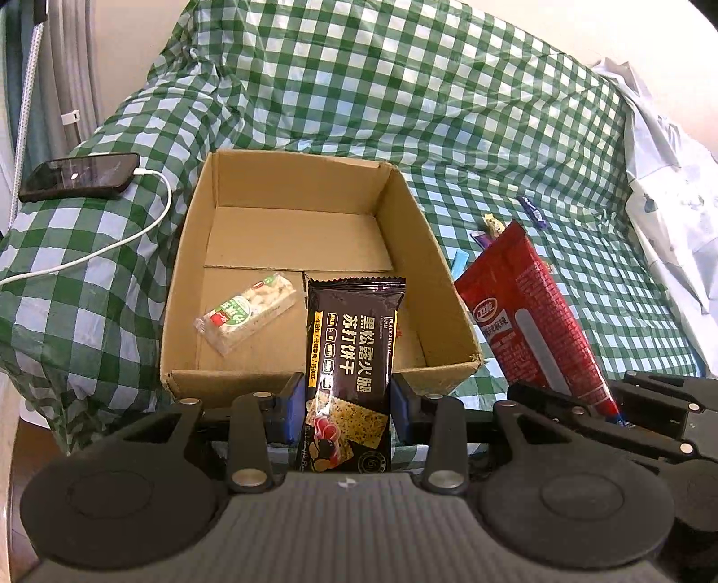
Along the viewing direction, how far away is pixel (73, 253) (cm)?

23 centimeters

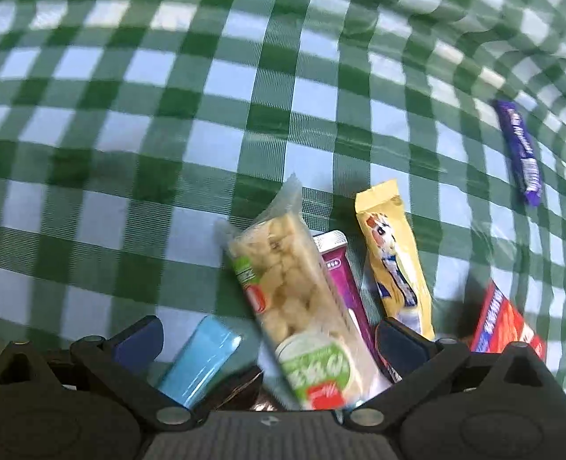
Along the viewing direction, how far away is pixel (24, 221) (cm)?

16 centimeters

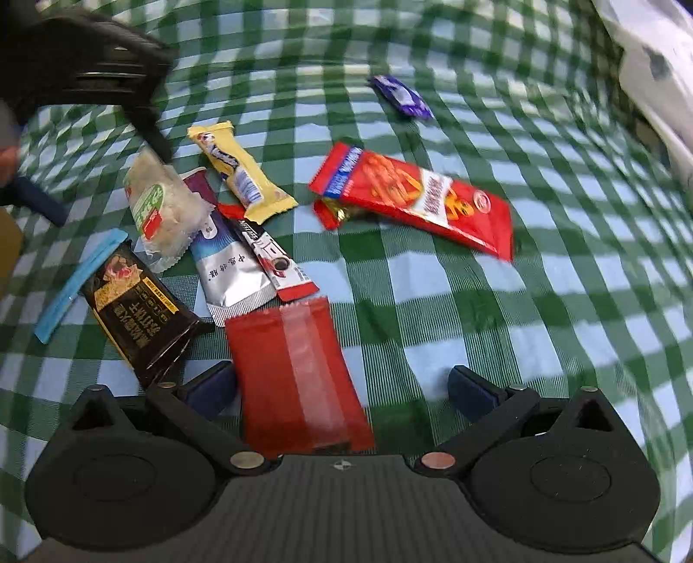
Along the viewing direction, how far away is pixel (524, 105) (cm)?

35 centimeters

